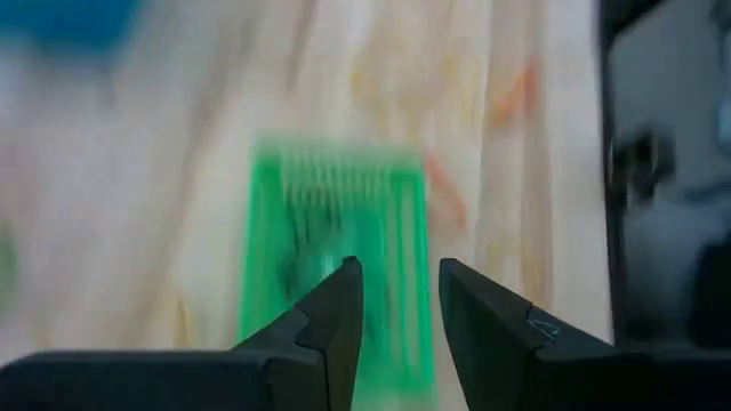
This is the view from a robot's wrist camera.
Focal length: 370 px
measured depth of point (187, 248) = 25 cm.
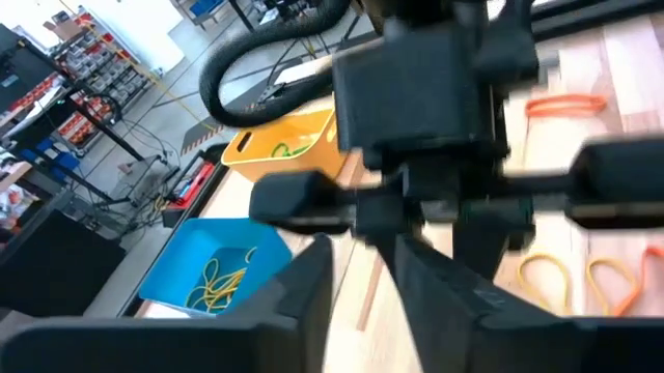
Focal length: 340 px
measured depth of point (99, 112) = 306 cm.
